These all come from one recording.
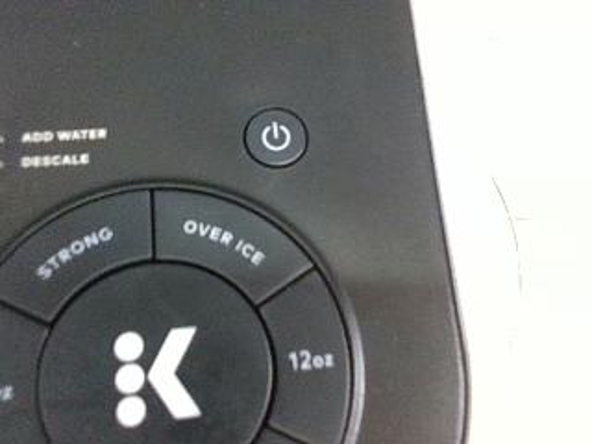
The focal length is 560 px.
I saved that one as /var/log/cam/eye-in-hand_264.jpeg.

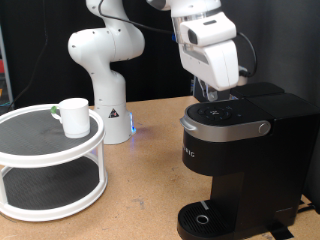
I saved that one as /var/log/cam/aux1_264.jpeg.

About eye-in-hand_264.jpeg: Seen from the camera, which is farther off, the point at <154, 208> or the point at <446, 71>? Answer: point at <446, 71>
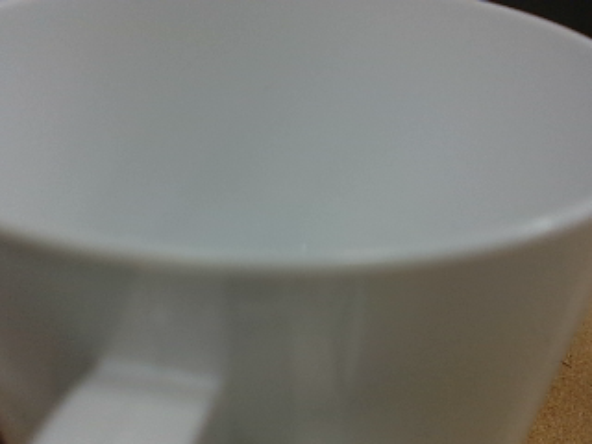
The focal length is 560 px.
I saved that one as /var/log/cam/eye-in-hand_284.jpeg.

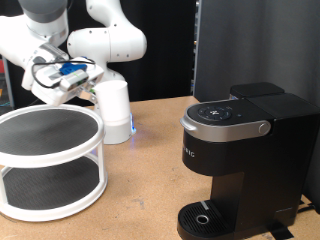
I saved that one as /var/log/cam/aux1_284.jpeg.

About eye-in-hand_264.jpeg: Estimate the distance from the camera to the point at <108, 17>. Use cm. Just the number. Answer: 11.0
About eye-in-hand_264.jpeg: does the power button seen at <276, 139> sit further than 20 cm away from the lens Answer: Nope
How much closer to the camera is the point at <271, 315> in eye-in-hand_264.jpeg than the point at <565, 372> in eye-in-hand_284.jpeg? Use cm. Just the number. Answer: 36.7
